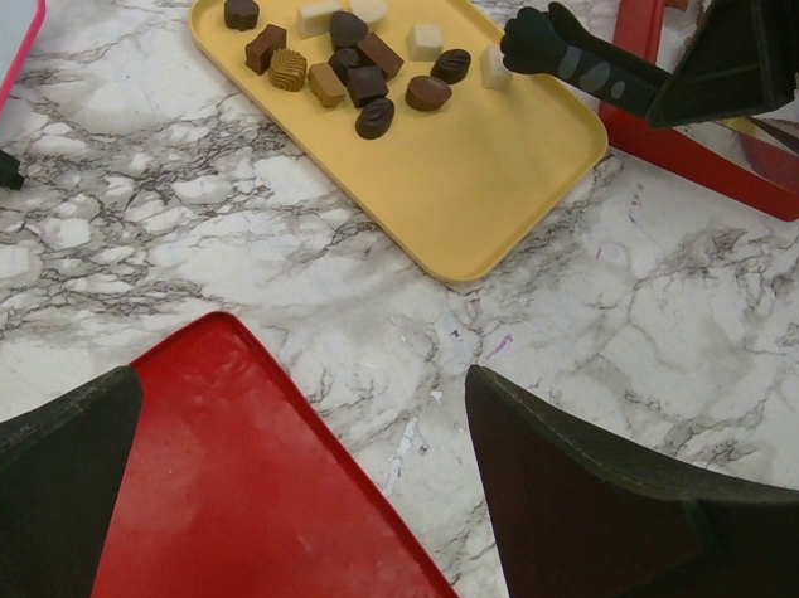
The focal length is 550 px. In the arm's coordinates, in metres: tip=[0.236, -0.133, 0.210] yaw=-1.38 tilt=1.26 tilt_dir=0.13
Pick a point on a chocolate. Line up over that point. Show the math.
Chocolate: at (269, 40)
Where the gripper would land: (258, 459)
Gap right in the picture ≈ -0.006 m (measured parallel to the ground, though from here the point appears right of the landing spot)
Gap up in the picture ≈ 0.303 m
Picture right, in the arm's axes = (cos(yaw), sin(yaw)) = (cos(-1.38), sin(-1.38)) = (0.190, -0.982)
Picture up, in the arm's axes = (-sin(yaw), cos(yaw)) = (0.982, 0.190)
Move = gap right × picture right + gap up × picture up = -0.006 × (0.190, -0.982) + 0.303 × (0.982, 0.190) = (0.296, 0.063) m
New position = tip + move = (0.236, -0.133) + (0.296, 0.063) = (0.532, -0.070) m
Distance to move = √(0.296² + 0.063²) = 0.303 m
Lined up already (within 0.02 m)? 0.303 ≥ 0.02, so no
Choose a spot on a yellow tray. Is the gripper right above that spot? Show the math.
Yellow tray: at (473, 166)
Where the gripper would land: (258, 459)
Gap right in the picture ≈ 0.159 m
Gap up in the picture ≈ 0.224 m
Picture right, in the arm's axes = (cos(yaw), sin(yaw)) = (cos(-1.38), sin(-1.38)) = (0.190, -0.982)
Picture up, in the arm's axes = (-sin(yaw), cos(yaw)) = (0.982, 0.190)
Move = gap right × picture right + gap up × picture up = 0.159 × (0.190, -0.982) + 0.224 × (0.982, 0.190) = (0.250, -0.114) m
New position = tip + move = (0.236, -0.133) + (0.250, -0.114) = (0.486, -0.247) m
Distance to move = √(0.250² + (-0.114)²) = 0.275 m
Lined up (within 0.02 m)? 0.275 ≥ 0.02, so no
